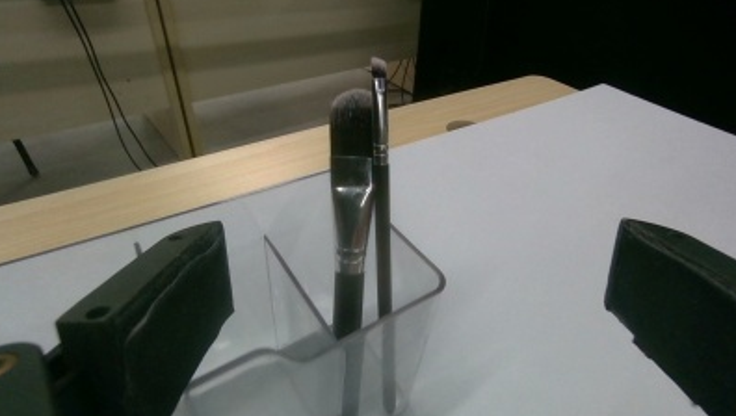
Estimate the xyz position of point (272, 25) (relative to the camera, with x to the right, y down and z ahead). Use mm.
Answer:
(-320, -614, 1350)

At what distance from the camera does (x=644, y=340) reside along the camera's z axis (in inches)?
3.17

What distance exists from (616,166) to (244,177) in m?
0.348

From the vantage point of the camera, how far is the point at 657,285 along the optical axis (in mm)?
77

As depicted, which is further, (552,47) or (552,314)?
(552,47)

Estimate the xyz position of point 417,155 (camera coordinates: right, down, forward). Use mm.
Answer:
(45, -48, 365)

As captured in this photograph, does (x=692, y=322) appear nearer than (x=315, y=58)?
Yes

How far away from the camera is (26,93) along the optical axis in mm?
1037

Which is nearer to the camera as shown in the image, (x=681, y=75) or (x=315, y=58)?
(x=681, y=75)

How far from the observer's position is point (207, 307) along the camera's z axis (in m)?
0.081

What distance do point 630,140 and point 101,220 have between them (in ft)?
1.648

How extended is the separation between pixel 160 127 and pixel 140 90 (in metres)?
0.308

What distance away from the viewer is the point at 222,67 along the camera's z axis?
52.18 inches

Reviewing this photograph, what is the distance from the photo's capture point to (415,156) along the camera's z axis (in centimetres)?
36.3

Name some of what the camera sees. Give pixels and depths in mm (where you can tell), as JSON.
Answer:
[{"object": "clear plastic holder", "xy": [290, 359]}, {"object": "thin angled brush", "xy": [383, 173], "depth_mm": 148}, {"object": "wide flat brush", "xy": [352, 199], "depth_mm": 149}]

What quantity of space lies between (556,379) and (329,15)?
150.5cm

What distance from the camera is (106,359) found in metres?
0.057

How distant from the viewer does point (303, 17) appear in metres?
1.407
